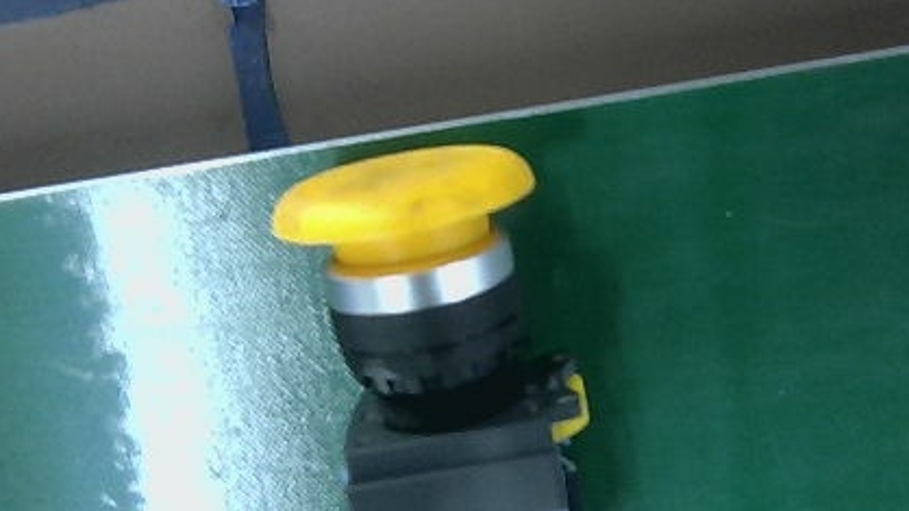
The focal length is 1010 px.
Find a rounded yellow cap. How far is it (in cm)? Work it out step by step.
Location: (407, 209)
Endpoints: (276, 234), (531, 188)
Span in pixels = sqrt((531 - 276)^2 + (234 - 188)^2) = 259 px
True span ≈ 4.0 cm
Depth = focal length * true span / span in pixels = 1010 * 4.0 / 259 = 15.6 cm
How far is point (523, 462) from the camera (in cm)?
15.0
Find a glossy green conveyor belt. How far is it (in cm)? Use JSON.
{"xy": [890, 312], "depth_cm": 17.5}
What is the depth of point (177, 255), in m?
0.174
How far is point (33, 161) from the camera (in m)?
0.239
